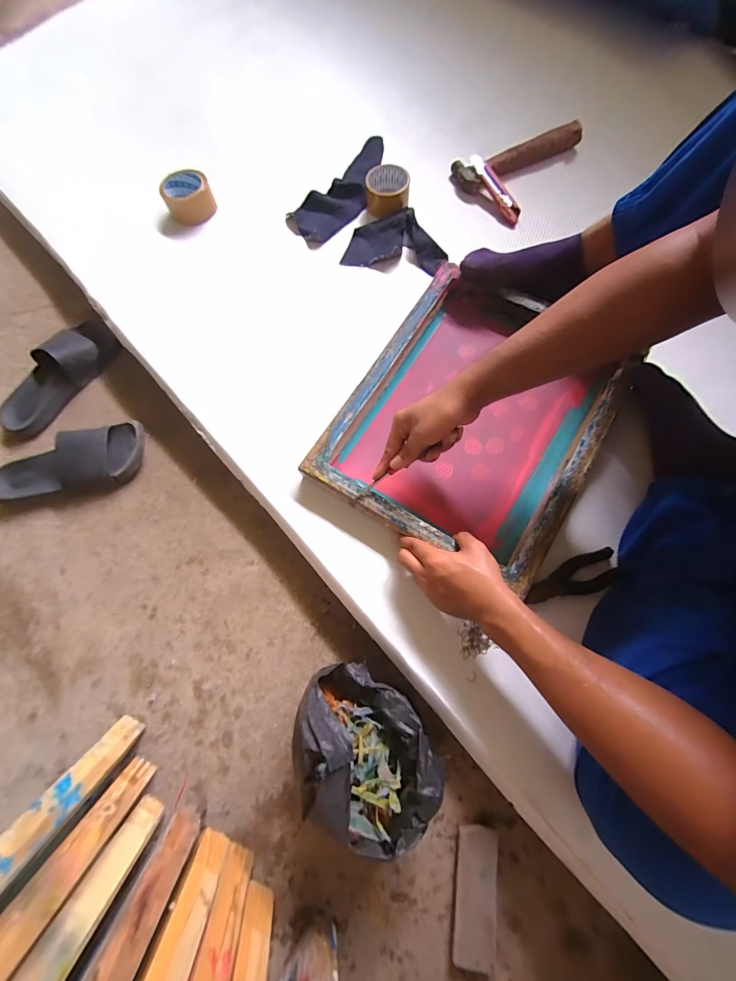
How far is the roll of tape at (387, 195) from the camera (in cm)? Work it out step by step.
Endpoints: (386, 164), (386, 217)
Real size ≈ 10.7 cm
Size in the image = 217 - 164 = 53 px
Focal length ≈ 340 px
Distance from the camera = focal length × real size / size in the image = 340 × 10.7 / 53 = 68.6 cm
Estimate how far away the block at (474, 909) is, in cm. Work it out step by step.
Endpoints: (479, 824), (473, 973)
Real size ≈ 19.6 cm
Size in the image = √((479 - 473)² + (973 - 824)²) = 149 px
Distance from the camera = focal length × real size / size in the image = 340 × 19.6 / 149 = 44.7 cm
